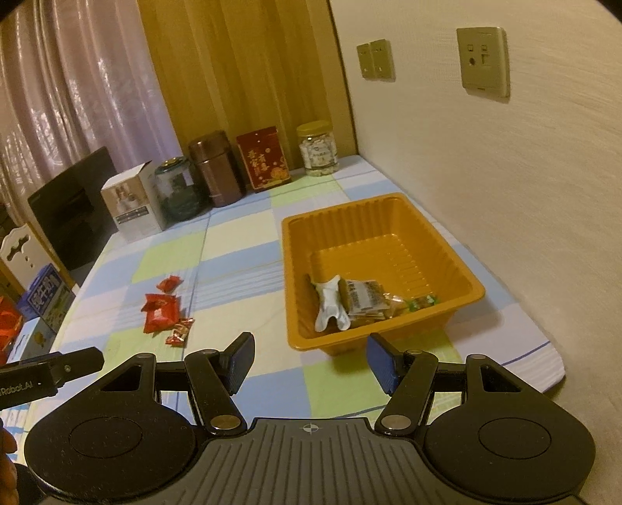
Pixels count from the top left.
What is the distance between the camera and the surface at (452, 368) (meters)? 0.082 m
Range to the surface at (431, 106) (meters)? 0.384 m
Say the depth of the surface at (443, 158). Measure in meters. 0.416 m
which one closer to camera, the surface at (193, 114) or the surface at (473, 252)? The surface at (473, 252)
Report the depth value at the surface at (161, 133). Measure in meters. 1.388 m
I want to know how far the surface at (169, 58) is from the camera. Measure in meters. 0.569 m
